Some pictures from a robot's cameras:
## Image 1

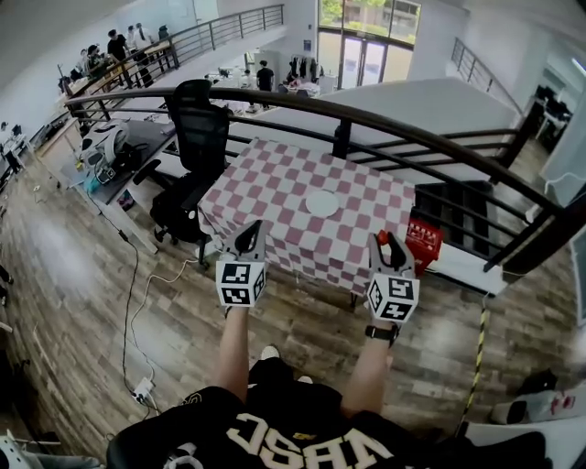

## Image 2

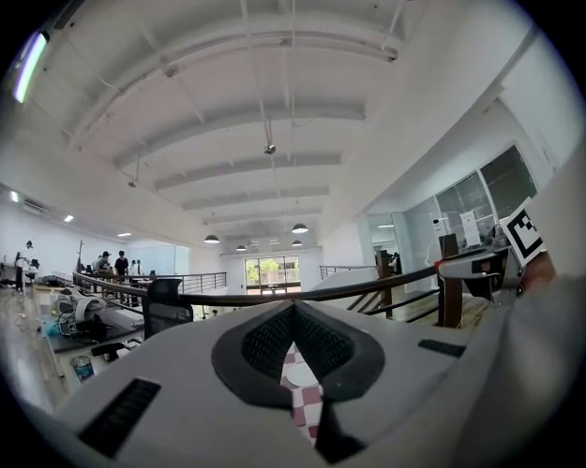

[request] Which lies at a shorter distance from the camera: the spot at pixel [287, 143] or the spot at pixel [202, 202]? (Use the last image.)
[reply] The spot at pixel [287, 143].
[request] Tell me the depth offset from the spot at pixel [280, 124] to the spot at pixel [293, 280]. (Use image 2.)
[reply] 4.87 m.
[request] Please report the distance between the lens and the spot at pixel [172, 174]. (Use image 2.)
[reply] 3.26 m.
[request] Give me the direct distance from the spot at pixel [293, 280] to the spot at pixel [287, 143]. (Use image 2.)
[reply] 6.06 m.
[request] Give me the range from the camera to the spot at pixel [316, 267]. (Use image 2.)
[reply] 7.16 m.
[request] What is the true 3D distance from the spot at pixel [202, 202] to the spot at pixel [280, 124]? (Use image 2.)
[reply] 4.30 m.
